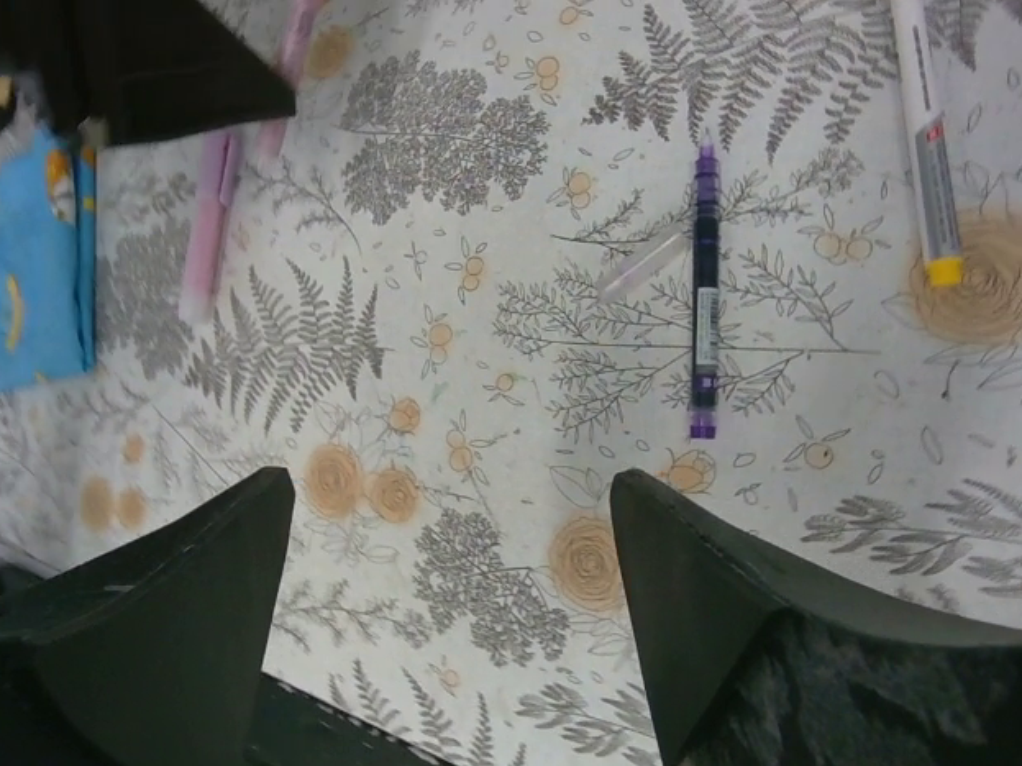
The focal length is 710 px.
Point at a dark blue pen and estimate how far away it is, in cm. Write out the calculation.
Position in the image: (706, 169)
Opposite edges: (705, 133), (705, 438)
Span in pixels = 438 - 133 = 305 px
Physical span ≈ 12.2 cm
Distance from the camera = focal length · physical span / span in pixels = 710 · 12.2 / 305 = 28.4 cm
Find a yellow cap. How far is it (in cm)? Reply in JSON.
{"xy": [947, 268], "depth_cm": 23.2}
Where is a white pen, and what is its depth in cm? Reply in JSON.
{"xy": [924, 113], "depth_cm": 23.7}
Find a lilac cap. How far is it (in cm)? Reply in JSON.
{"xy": [701, 417], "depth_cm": 27.1}
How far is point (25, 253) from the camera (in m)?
0.52
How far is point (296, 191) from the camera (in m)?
0.40
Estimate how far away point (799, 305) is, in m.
0.26
